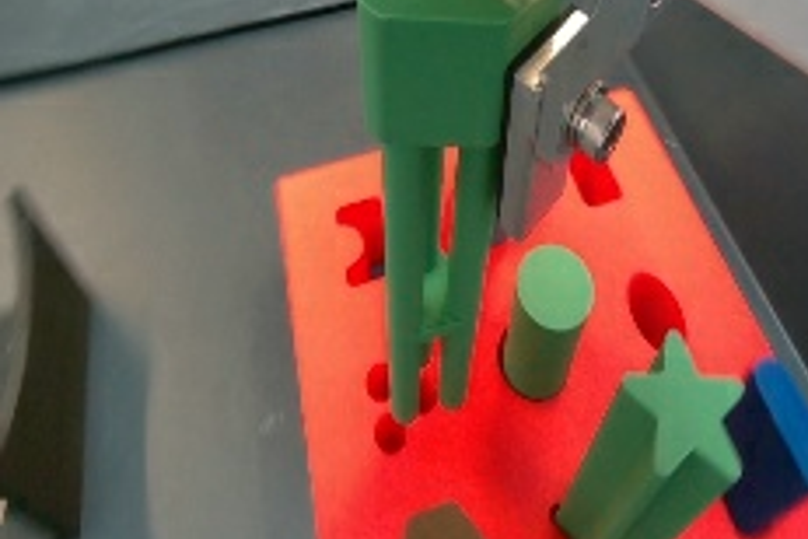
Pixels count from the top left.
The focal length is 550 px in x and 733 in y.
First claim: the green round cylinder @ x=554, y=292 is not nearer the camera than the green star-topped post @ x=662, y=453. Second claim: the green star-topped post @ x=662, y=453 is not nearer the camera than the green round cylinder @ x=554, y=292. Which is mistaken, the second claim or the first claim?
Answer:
the second claim
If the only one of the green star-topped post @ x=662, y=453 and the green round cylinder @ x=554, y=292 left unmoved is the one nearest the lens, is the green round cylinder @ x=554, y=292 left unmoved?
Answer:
no
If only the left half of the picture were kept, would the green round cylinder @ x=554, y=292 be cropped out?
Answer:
yes
